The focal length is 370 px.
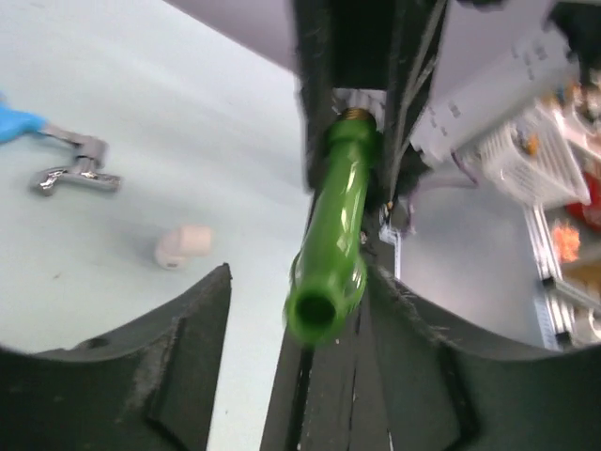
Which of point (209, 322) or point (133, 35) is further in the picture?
point (133, 35)

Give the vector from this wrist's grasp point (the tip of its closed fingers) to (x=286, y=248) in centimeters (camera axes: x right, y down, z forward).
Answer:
(-2.1, 1.0, 35.8)

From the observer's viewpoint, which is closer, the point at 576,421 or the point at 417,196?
the point at 576,421

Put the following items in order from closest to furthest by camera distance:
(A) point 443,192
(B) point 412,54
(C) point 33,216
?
(B) point 412,54
(C) point 33,216
(A) point 443,192

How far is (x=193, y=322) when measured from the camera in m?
0.094

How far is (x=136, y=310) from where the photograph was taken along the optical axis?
0.379 m

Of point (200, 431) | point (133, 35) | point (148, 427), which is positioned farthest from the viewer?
point (133, 35)

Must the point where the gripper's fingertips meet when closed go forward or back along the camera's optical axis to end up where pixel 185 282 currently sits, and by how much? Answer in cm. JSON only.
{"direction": "forward", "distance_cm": 26.8}

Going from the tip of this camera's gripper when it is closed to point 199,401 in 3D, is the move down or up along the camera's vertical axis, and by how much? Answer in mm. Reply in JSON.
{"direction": "down", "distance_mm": 31}

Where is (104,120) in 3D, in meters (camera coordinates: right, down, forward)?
(-0.259, -0.140, 0.473)

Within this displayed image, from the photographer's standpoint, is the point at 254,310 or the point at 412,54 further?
the point at 254,310

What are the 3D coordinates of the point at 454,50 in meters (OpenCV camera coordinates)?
(0.295, -0.347, 0.709)

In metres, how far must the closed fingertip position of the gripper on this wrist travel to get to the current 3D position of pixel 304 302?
0.028

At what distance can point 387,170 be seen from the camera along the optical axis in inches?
6.60

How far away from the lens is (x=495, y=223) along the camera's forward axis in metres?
0.798

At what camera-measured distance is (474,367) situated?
63mm

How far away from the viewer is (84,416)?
0.053 m

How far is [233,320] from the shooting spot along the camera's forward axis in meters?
0.421

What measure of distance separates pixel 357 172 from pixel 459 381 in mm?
103

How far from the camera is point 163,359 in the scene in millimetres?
74

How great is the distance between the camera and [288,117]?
0.648 meters

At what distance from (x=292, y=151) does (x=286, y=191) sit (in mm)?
86

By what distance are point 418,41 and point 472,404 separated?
5.50 inches

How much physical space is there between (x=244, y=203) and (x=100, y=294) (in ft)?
0.701

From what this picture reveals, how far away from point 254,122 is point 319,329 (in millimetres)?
530

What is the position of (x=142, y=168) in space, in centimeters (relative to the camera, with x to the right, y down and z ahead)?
(-20.5, -7.6, 46.3)

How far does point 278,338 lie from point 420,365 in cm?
36.8
